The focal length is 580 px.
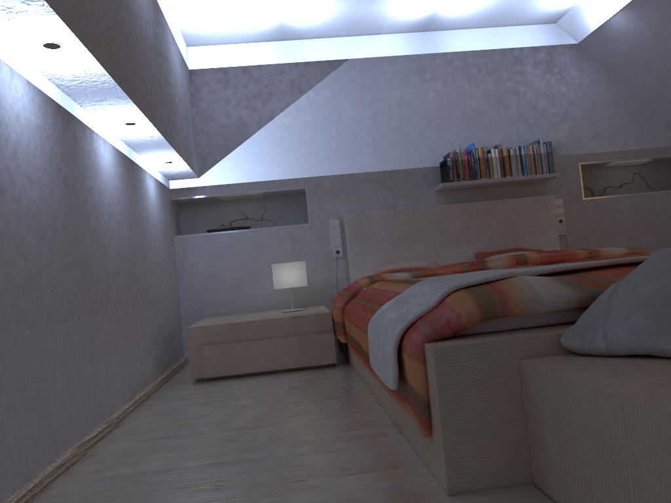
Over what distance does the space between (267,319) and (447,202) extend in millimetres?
1858

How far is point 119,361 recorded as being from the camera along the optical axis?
2.68m

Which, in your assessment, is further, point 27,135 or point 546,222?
point 546,222

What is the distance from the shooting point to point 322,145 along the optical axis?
14.7ft

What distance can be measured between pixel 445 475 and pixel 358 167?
3.31 meters

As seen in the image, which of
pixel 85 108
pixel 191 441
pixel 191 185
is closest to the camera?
pixel 191 441

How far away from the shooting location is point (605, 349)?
1333 millimetres

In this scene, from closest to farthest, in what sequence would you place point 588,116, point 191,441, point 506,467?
point 506,467
point 191,441
point 588,116

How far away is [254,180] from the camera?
4.42 metres

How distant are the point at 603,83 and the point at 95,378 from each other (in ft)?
14.3

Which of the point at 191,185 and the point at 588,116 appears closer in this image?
the point at 191,185

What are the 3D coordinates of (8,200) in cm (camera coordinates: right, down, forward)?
(-97, -15, 173)

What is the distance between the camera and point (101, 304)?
8.20 feet

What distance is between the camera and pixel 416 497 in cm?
141

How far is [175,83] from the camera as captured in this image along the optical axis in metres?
3.68

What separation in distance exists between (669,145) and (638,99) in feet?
1.47

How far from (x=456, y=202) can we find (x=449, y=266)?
1129 mm

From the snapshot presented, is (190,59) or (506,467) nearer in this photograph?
(506,467)

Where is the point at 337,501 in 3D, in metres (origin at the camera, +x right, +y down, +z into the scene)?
(0.01, 0.62, 1.43)

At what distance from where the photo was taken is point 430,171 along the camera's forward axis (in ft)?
14.9

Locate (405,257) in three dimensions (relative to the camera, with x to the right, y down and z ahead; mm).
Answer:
(527, 42, 4390)

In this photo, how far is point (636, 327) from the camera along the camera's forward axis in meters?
1.30

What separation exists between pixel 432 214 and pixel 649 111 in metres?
2.03
